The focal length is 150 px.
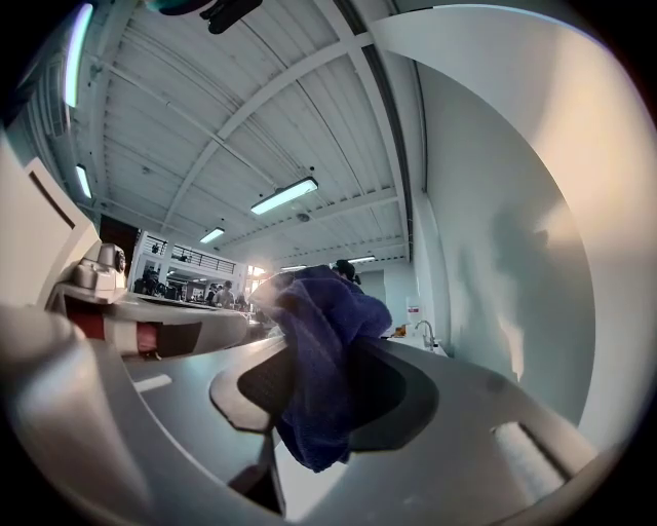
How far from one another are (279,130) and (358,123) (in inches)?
33.02

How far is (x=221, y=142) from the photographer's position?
3.833 feet

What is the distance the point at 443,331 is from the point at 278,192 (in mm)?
2438

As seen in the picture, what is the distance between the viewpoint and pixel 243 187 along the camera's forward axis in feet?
6.995

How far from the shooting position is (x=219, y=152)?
147.0cm

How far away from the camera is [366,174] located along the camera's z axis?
75.97 inches

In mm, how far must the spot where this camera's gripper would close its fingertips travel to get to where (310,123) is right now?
1889

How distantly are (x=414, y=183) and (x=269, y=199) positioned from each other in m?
1.884

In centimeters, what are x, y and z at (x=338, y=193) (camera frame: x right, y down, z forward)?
(13.8, -106.9, 232.3)

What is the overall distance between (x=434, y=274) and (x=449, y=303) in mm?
319

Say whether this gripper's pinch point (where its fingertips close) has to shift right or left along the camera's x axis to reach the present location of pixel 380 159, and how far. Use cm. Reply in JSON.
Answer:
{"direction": "right", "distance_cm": 64.4}

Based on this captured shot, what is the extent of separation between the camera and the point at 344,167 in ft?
6.047

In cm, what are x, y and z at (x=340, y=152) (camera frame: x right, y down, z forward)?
(12.9, -129.7, 162.1)

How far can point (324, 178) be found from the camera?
6.659 feet

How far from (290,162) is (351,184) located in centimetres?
91.7

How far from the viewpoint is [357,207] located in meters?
2.351

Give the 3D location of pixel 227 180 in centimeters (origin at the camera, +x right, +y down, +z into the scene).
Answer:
(-155.3, -123.5, 194.8)

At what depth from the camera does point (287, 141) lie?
1464 mm

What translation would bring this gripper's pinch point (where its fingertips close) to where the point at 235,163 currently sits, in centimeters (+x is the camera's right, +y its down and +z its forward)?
(-125.0, -136.0, 157.8)

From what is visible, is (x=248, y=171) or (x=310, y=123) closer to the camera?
(x=310, y=123)

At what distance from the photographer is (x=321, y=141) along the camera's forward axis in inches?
58.42

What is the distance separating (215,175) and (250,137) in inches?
36.94
